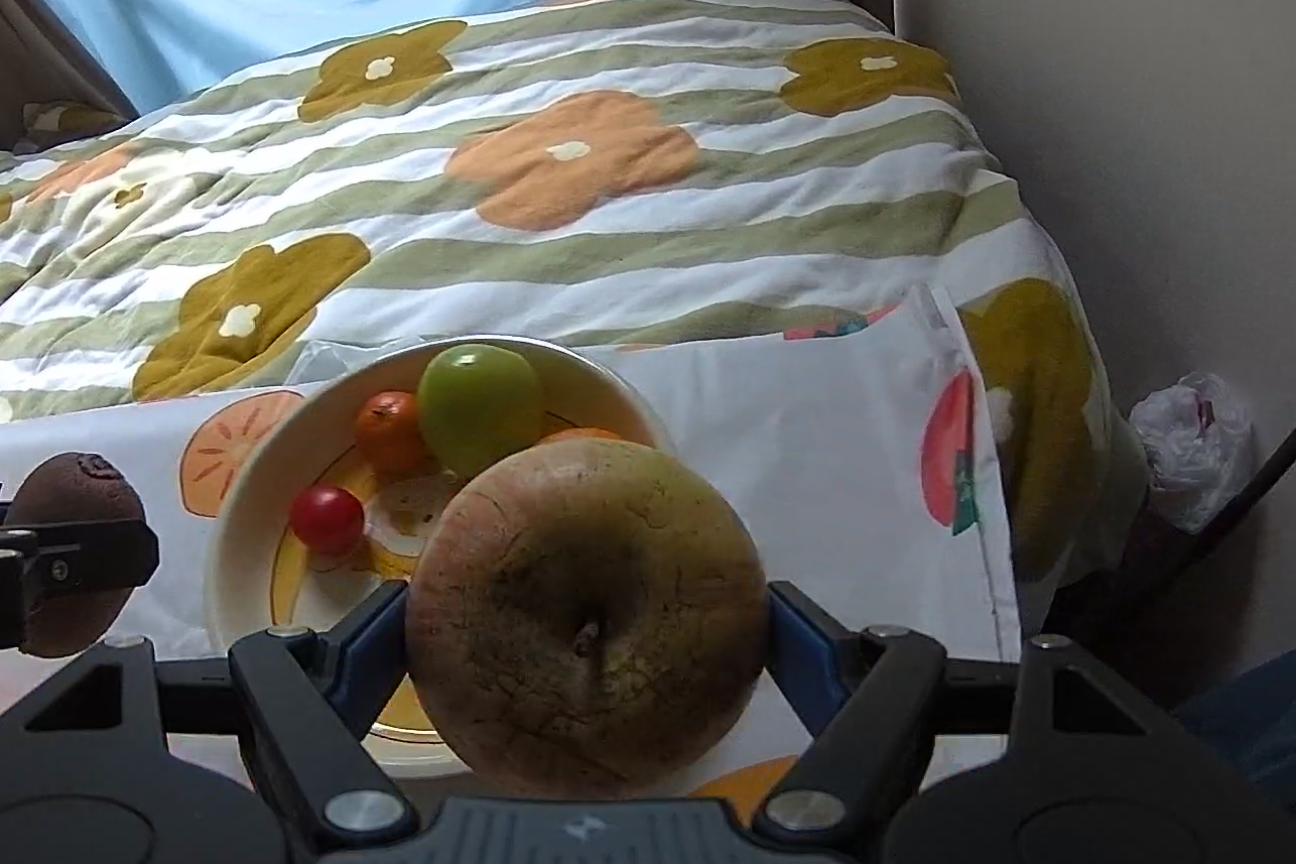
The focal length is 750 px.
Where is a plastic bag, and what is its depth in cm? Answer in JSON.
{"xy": [1190, 425], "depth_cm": 55.2}
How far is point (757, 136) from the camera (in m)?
0.799
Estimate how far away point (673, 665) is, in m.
0.110
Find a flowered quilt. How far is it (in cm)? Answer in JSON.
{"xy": [681, 161], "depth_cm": 78.8}
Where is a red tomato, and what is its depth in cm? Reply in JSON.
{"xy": [329, 516], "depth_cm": 30.0}
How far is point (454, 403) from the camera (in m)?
0.302
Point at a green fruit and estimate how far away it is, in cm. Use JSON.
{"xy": [480, 402], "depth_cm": 30.0}
